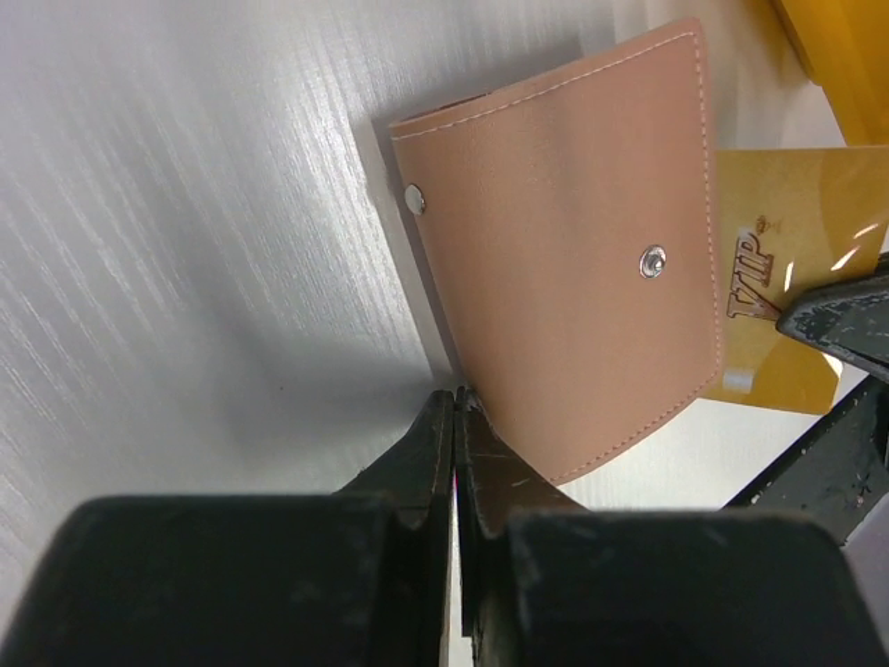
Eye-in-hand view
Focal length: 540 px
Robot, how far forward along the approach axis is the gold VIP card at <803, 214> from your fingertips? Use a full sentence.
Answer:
The forward distance from the fingertips along the gripper's pointing direction to the gold VIP card at <803, 214> is 1.3in.
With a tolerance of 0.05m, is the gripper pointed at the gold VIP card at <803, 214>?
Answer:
No.
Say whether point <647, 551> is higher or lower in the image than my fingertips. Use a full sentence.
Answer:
In the image, point <647, 551> appears lower than the fingertips.
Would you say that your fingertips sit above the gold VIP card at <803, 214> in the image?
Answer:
No.
